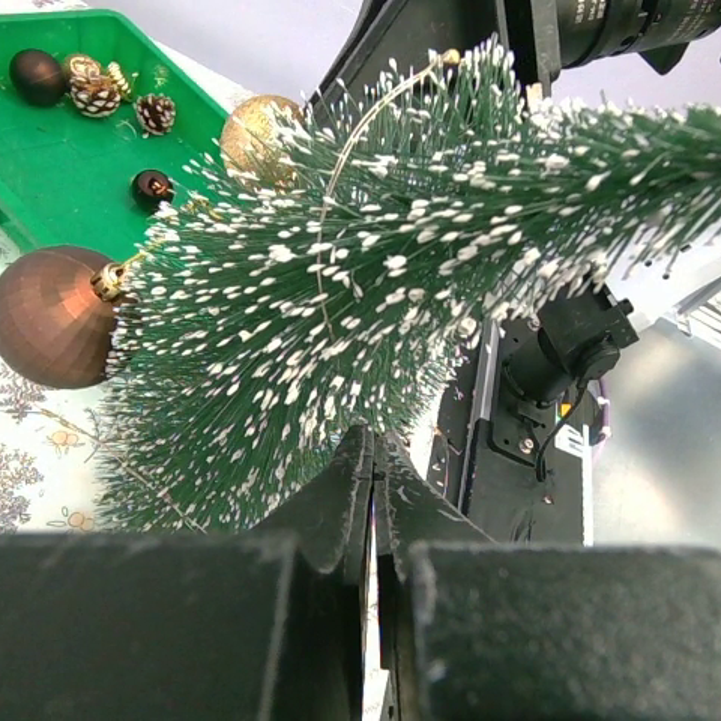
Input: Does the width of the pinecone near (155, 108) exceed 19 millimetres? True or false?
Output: True
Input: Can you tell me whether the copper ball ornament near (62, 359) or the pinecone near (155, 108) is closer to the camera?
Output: The copper ball ornament
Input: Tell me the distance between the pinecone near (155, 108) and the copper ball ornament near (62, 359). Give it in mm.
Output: 492 millimetres
